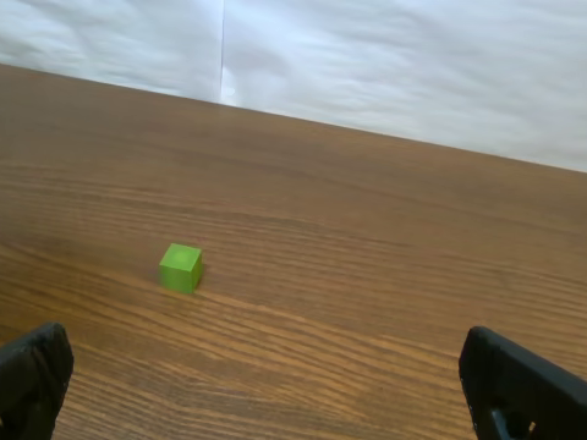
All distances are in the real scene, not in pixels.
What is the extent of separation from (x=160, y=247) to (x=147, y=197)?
0.084 m

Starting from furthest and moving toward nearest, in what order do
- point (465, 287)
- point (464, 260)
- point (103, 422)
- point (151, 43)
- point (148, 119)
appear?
point (151, 43)
point (148, 119)
point (464, 260)
point (465, 287)
point (103, 422)

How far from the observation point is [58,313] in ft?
0.925

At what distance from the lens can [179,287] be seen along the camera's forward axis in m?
0.319

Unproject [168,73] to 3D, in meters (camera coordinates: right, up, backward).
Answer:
(-0.202, 0.235, -0.633)

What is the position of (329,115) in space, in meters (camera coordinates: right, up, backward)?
(0.054, 0.162, -0.627)

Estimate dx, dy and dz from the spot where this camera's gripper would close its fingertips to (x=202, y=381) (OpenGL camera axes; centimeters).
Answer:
(-5.3, -7.5, -15.9)

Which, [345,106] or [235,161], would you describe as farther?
[345,106]

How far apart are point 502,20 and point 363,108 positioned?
0.648ft

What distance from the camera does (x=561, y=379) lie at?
7.5 cm

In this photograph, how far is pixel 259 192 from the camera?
0.455 m

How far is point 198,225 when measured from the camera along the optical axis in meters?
0.393

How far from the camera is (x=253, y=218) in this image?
415 mm

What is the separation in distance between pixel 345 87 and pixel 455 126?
0.171 metres

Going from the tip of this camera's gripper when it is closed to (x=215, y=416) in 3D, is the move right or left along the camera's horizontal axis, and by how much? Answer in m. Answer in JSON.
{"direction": "left", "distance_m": 0.041}

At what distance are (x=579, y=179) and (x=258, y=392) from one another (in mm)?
570

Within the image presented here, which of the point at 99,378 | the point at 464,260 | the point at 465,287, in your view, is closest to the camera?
the point at 99,378

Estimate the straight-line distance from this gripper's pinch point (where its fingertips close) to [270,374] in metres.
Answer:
0.189

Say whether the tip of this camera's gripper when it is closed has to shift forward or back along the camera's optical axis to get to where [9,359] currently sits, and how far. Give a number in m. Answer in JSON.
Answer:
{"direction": "back", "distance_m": 0.024}

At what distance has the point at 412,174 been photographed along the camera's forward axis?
1.773 ft

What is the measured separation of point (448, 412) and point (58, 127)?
541 millimetres

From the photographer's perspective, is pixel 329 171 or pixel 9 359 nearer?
pixel 9 359

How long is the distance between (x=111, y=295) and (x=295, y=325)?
0.478ft

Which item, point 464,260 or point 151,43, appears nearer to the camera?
point 464,260

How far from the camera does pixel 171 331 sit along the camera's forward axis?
286 millimetres

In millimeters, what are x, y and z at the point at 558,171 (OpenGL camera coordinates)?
(381, 70, -607)

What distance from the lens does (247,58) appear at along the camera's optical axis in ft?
1.956
